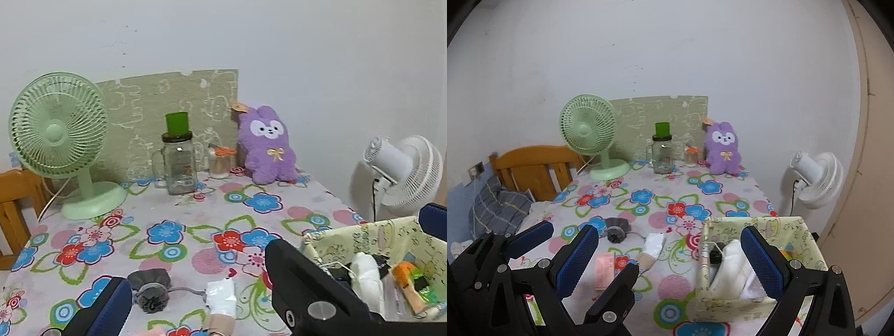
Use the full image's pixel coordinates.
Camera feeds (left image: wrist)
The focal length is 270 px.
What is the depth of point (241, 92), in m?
0.69
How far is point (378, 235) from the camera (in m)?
0.32
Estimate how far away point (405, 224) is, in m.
0.32
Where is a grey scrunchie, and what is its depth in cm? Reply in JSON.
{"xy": [150, 290], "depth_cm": 31.3}
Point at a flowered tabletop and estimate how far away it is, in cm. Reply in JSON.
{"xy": [181, 233], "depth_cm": 48.4}
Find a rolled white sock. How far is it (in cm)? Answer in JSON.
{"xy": [220, 297], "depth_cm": 33.0}
